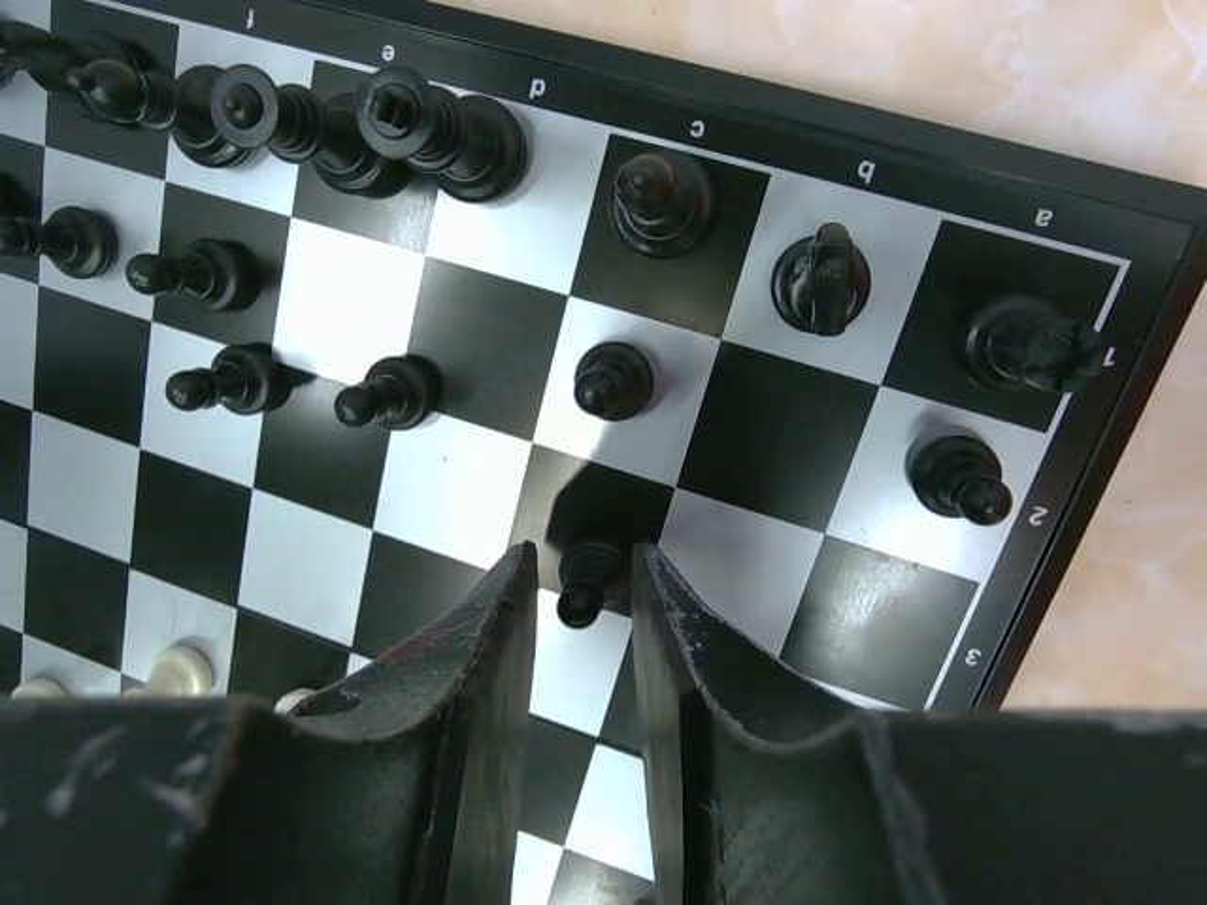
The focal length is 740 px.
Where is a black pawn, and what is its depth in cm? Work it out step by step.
Location: (957, 470)
Endpoints: (921, 498), (1000, 469)
Size in the image = √((1000 − 921)² + (498 − 469)²) = 84 px
Real size ≈ 1.5 cm
Depth = focal length × real size / size in the image = 740 × 1.5 / 84 = 13.2 cm
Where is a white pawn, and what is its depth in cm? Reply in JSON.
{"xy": [181, 674], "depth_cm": 18.5}
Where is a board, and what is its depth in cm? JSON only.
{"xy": [287, 542], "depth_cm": 17.6}
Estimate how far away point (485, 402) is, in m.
0.157
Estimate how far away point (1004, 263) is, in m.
0.132
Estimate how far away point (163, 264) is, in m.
0.143
